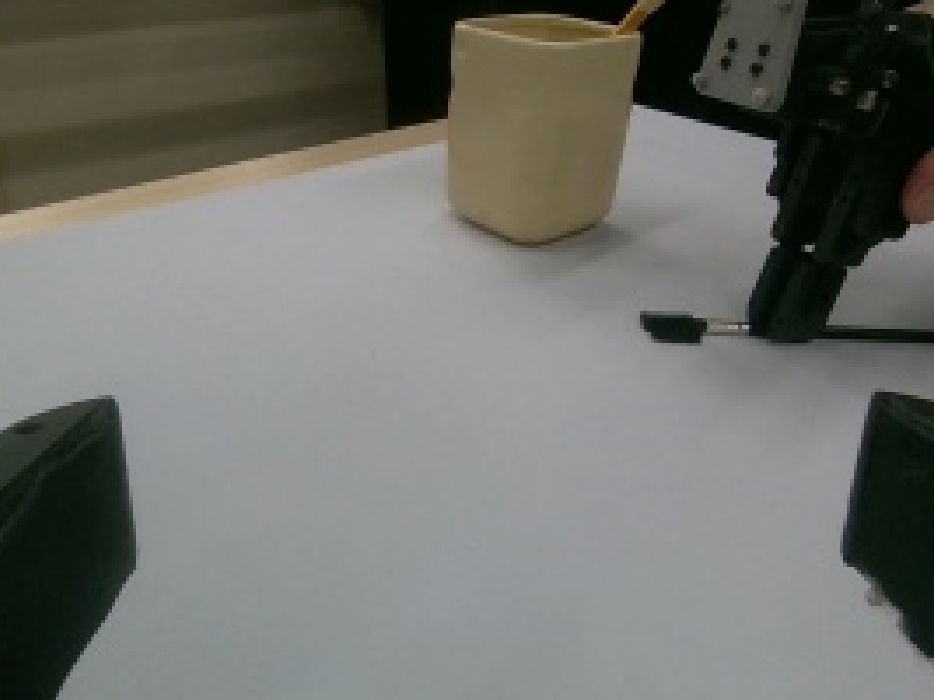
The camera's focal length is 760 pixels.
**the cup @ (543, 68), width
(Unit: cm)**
Just about 9.7 centimetres.

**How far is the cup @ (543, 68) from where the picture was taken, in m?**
0.378 metres from the camera.

